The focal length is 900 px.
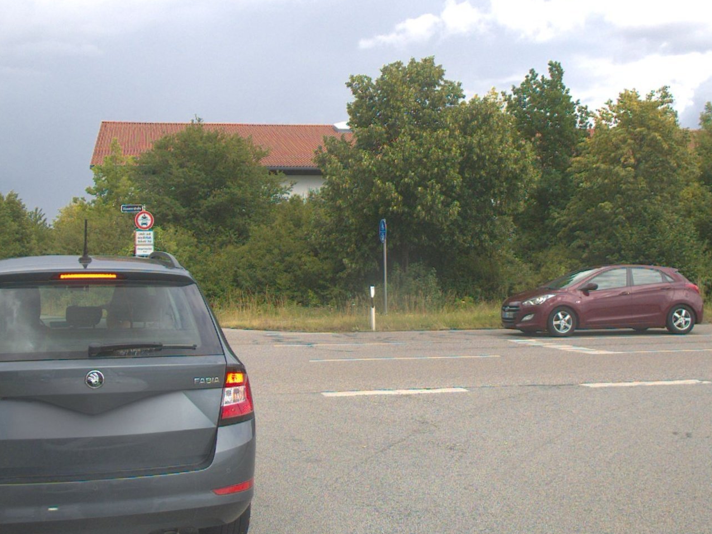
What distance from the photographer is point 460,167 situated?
101 feet

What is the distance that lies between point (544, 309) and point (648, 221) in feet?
44.9

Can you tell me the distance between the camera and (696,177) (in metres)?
36.9

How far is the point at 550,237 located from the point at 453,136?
9.53 meters

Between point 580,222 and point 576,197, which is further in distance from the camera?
point 580,222

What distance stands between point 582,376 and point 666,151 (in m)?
23.9

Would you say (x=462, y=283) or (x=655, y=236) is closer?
(x=655, y=236)

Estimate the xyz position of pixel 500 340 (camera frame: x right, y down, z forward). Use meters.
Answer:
(2.77, 1.34, 17.61)

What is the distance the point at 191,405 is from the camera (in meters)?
3.88

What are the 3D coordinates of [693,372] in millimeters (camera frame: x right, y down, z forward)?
(4153, 1238, 11482)

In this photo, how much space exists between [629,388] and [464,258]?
2455 cm

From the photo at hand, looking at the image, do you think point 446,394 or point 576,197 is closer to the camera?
point 446,394

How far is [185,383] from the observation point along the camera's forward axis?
3902 millimetres

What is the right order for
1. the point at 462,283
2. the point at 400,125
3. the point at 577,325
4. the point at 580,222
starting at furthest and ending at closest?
the point at 580,222, the point at 462,283, the point at 400,125, the point at 577,325

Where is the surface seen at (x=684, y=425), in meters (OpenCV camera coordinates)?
(2.84, 1.30, 8.06)

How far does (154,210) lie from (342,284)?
27.8 feet

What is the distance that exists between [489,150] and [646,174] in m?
6.98

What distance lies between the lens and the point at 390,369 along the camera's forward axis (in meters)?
12.1

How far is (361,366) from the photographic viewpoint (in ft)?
41.6

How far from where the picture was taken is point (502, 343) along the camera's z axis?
17.0 m

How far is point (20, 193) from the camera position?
7307cm

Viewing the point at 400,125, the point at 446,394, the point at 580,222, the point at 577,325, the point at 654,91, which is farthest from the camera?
the point at 580,222

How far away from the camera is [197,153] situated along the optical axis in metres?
35.5
